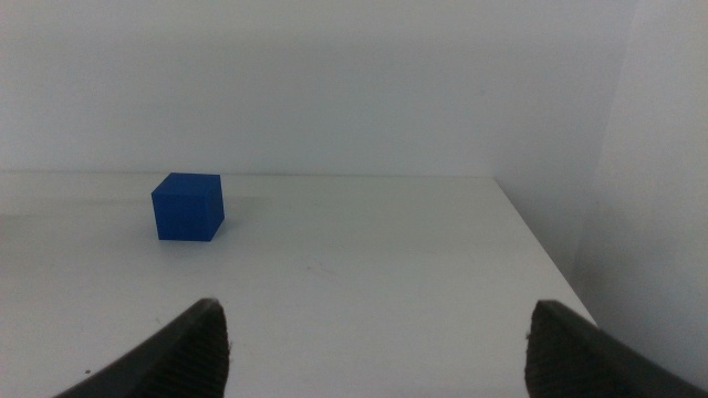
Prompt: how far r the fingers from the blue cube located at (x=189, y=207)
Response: 396 millimeters

